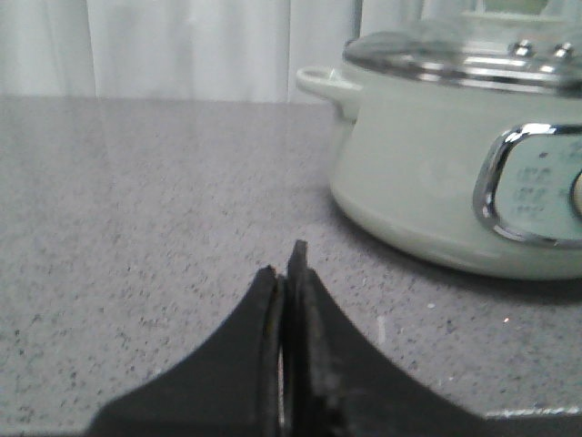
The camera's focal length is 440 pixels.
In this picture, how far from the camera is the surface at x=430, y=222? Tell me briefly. 28.2 centimetres or so.
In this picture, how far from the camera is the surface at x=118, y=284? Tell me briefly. 28.7 centimetres or so.
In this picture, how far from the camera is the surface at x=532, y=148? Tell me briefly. 24.1 centimetres or so.
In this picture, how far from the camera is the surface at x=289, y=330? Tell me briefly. 11.4 centimetres or so.
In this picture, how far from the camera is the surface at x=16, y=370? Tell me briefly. 22.1 centimetres or so.
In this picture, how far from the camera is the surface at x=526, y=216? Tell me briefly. 25.3 centimetres or so.
